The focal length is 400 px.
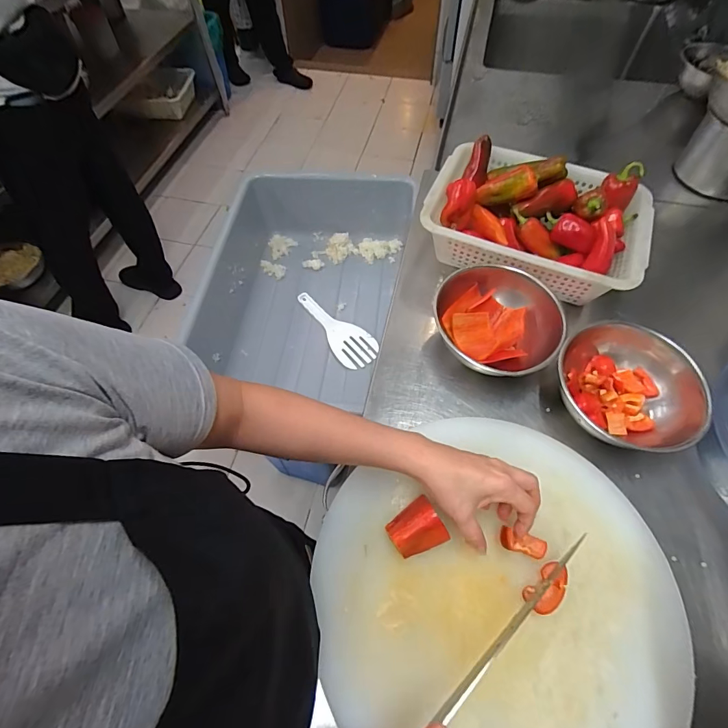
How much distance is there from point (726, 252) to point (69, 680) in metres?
1.120

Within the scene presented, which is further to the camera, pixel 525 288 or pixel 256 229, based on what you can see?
pixel 256 229

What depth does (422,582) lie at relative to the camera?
1.353 ft

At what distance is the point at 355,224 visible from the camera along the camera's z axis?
1023 millimetres

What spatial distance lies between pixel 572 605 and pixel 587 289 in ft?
1.317

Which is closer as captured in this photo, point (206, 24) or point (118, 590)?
point (118, 590)

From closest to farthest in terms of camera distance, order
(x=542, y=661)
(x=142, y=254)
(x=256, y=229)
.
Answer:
1. (x=542, y=661)
2. (x=256, y=229)
3. (x=142, y=254)

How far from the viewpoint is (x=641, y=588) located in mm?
412

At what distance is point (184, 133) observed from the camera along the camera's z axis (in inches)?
82.01

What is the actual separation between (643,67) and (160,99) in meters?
2.001

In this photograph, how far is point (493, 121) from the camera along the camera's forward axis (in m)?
0.956

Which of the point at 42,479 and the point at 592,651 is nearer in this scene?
the point at 42,479

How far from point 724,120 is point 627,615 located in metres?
0.802

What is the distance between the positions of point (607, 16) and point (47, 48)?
1586 millimetres

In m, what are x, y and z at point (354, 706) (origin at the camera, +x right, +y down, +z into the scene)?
(-0.008, 0.306, 0.355)

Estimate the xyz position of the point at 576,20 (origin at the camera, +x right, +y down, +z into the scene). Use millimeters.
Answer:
(687, -1110, 1287)

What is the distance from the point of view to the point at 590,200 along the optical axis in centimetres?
58.1

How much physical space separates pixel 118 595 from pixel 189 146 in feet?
8.057

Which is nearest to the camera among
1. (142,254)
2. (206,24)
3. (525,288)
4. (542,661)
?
(542,661)

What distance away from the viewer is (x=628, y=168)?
1.944 feet

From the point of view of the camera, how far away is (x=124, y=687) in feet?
0.567

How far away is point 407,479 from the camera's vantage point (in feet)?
1.525

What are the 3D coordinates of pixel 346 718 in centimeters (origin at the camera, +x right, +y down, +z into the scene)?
(-1.6, 31.3, 35.1)
